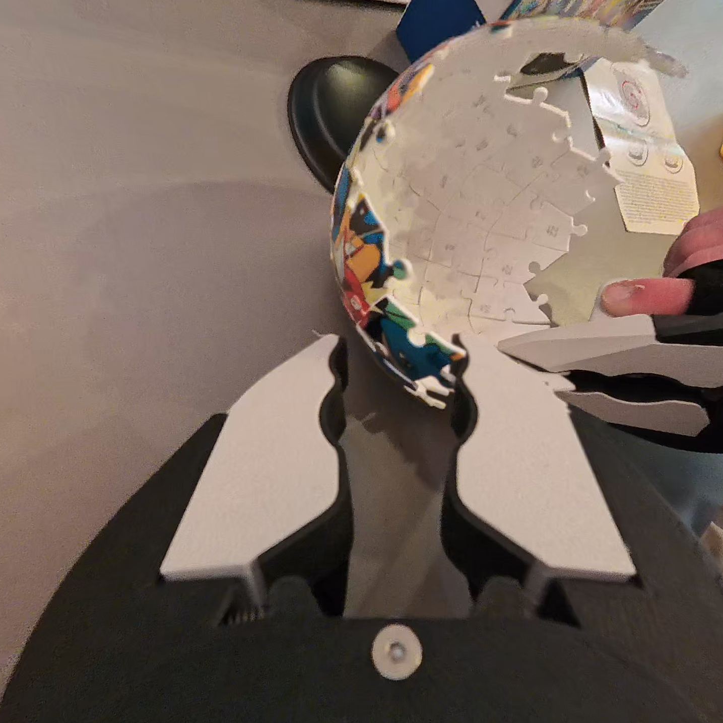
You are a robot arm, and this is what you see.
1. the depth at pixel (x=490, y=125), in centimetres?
15.0 cm
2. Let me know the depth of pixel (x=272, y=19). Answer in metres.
0.208 m
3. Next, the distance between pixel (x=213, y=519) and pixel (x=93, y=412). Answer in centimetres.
9.6 cm
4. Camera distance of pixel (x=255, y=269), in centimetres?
17.7 cm
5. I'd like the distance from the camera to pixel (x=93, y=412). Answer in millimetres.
143 mm
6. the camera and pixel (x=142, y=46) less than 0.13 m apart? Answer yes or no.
no
